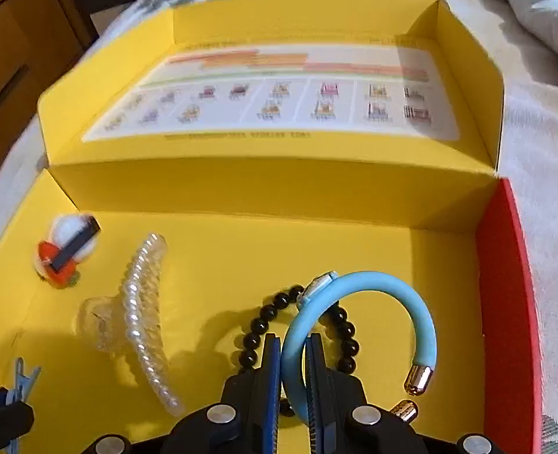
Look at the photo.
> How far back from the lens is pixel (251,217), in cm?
24.6 cm.
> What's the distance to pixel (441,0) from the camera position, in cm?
30.5 cm from the camera.
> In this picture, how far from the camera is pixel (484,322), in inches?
Roughly 6.8 in from the viewpoint.
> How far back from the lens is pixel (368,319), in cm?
It's about 18.8 cm away.
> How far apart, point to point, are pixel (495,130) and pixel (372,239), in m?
It's about 0.101 m.
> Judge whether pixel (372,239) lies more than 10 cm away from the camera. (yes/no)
yes
